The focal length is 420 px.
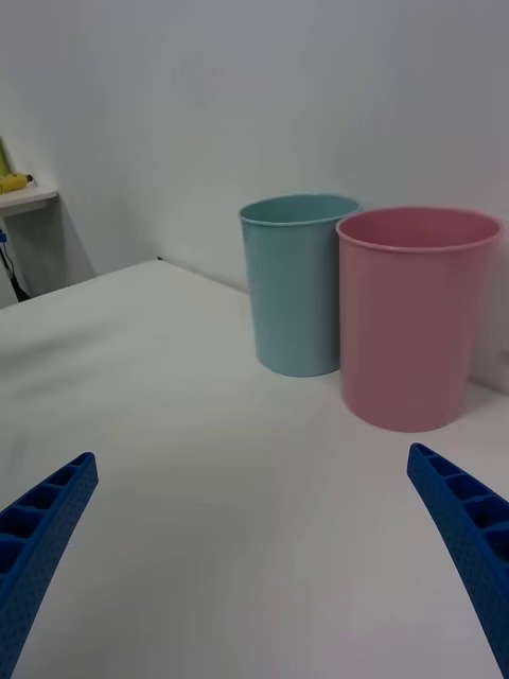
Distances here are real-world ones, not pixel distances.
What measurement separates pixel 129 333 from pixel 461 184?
57.3cm

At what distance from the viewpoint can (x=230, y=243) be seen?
875mm

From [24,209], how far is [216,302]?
1.249 meters

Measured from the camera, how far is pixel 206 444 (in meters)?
0.498

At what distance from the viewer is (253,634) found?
0.313 meters

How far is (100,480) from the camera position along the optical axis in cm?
46.3

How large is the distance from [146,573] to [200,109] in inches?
30.26

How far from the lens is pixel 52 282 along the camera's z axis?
2.303 metres

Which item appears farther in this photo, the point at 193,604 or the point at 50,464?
the point at 50,464

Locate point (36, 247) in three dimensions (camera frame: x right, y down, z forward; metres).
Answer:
(-1.169, -0.520, 2.266)

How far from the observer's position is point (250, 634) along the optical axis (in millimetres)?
313

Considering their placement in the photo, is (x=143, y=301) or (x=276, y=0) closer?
(x=276, y=0)

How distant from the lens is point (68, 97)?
1.211 metres

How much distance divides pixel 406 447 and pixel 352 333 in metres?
0.140

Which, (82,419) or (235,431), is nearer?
(235,431)

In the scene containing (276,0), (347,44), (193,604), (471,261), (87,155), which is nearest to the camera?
(193,604)

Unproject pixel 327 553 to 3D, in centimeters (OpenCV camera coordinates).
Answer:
(6.8, 18.5, 36.4)

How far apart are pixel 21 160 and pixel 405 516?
2104 millimetres

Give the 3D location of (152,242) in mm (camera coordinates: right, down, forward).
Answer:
(-272, -278, 1157)

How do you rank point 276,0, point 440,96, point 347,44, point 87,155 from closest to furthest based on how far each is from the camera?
point 440,96, point 347,44, point 276,0, point 87,155

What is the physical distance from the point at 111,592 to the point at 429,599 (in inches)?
10.24

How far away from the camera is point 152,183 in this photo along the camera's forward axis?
40.52 inches

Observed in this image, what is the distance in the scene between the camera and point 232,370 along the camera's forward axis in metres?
0.630
